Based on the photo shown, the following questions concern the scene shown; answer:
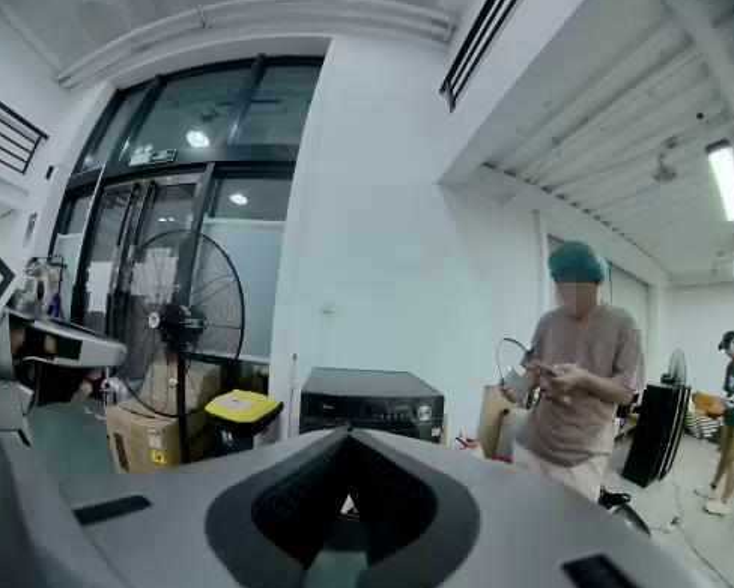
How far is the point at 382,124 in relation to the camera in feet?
6.16

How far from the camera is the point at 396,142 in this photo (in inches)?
73.47

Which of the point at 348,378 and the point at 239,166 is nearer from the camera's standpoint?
the point at 348,378

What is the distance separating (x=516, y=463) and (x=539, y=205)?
2371mm

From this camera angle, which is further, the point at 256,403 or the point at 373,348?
the point at 373,348

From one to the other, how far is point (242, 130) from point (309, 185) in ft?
4.57

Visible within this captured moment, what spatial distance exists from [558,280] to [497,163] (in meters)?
1.66

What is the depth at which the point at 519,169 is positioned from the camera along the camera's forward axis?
1.83 m

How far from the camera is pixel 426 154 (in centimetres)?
189.6

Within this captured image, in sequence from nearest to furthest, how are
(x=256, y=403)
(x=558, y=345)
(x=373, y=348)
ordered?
(x=558, y=345) < (x=256, y=403) < (x=373, y=348)

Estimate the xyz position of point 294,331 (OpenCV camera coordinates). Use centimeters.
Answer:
(-51.4, 26.0, 153.6)

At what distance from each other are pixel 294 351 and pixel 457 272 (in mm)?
1396

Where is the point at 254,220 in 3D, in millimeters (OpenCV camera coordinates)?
(-1027, -706, 1956)

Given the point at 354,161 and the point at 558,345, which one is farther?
the point at 354,161

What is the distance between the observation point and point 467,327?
5.708 ft

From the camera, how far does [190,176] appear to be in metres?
1.88

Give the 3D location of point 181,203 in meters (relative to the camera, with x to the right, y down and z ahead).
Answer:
(-1.847, -0.969, 1.848)

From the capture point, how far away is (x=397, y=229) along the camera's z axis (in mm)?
1751

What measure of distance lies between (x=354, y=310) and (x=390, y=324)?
28.2cm

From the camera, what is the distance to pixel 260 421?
1.15m

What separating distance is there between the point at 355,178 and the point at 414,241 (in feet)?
2.27

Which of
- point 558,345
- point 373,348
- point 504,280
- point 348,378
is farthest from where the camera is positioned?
point 504,280

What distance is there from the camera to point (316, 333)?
1.56 metres
